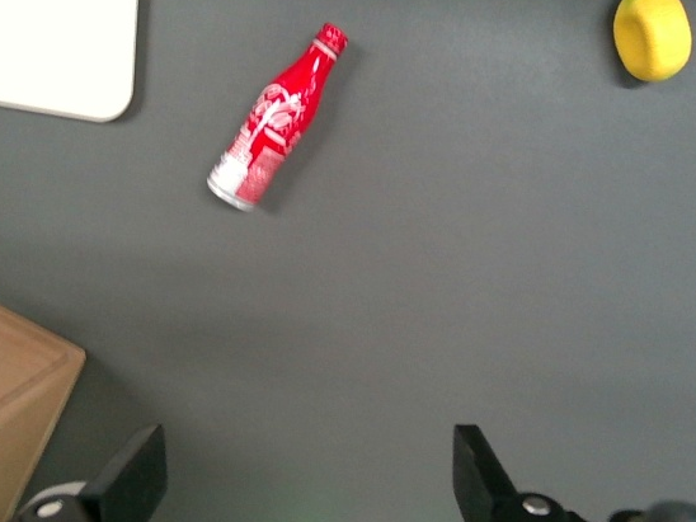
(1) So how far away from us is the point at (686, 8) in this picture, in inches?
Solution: The depth is 18.4 in.
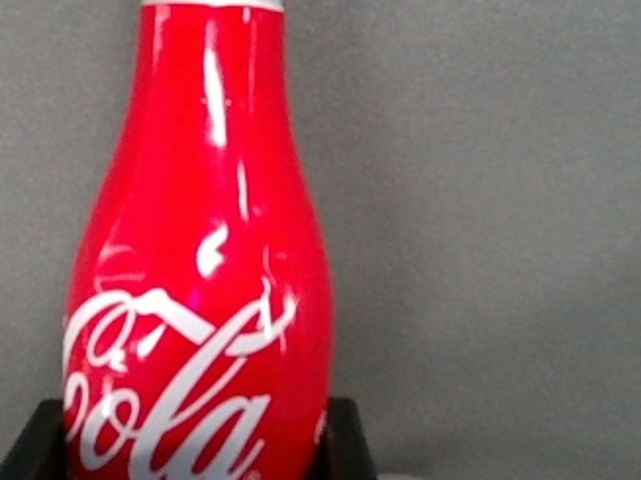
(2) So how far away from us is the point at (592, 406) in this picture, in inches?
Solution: The depth is 7.1 in.
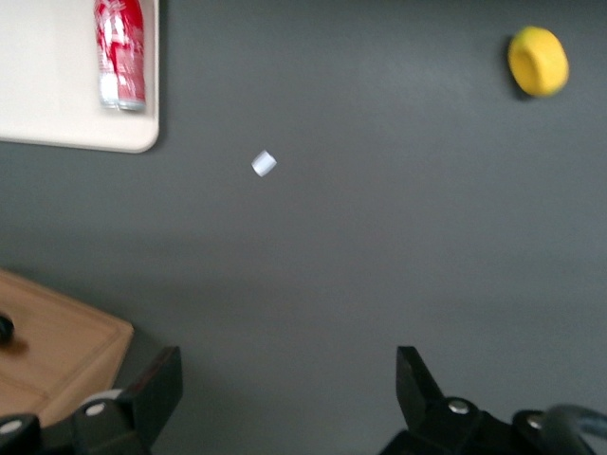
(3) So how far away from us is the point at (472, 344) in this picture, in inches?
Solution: The depth is 22.2 in.
